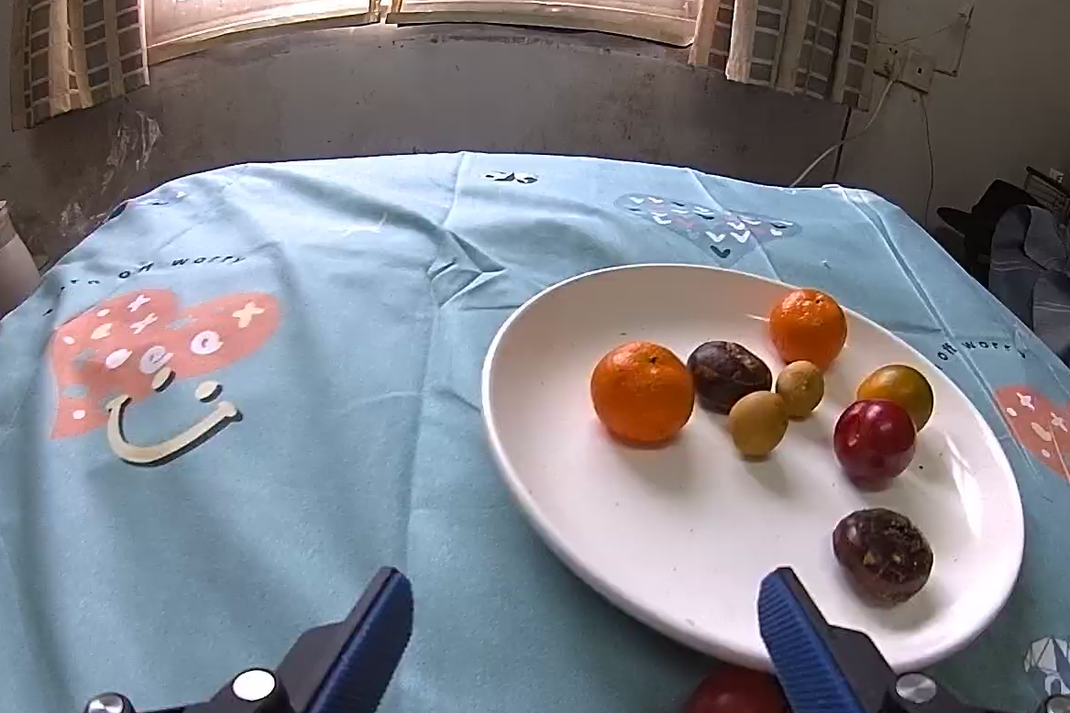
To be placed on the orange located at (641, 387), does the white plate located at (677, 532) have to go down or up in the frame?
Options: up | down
up
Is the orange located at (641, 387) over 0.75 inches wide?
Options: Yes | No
Yes
